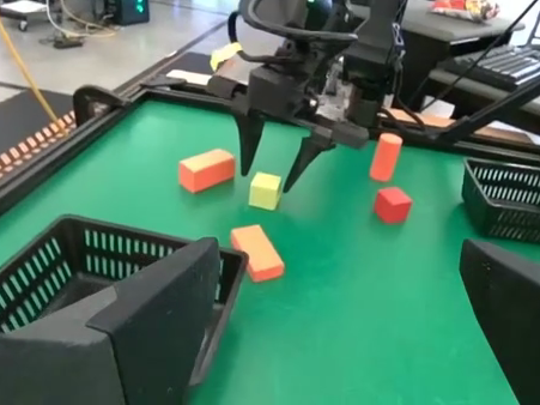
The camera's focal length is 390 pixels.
(1) How wide should I open the fingers to get around the red block at x=392, y=200 in inches?
Solution: I'd estimate 1.6 in.
